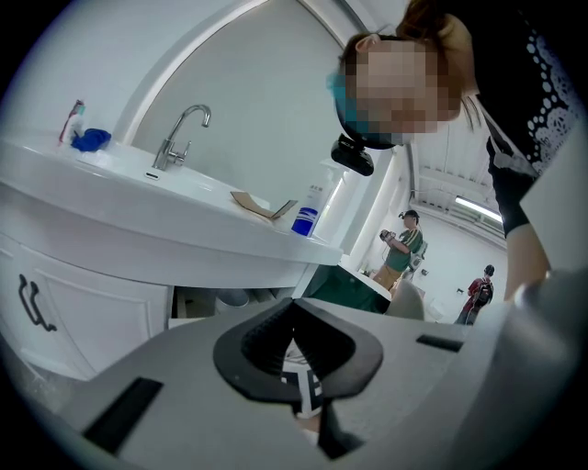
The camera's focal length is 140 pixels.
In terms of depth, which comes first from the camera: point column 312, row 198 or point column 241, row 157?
Point column 312, row 198

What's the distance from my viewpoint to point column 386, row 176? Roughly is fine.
~206 centimetres

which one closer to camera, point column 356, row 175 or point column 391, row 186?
Point column 356, row 175

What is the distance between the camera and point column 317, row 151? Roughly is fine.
~105 centimetres

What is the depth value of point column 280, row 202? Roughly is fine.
~104 centimetres

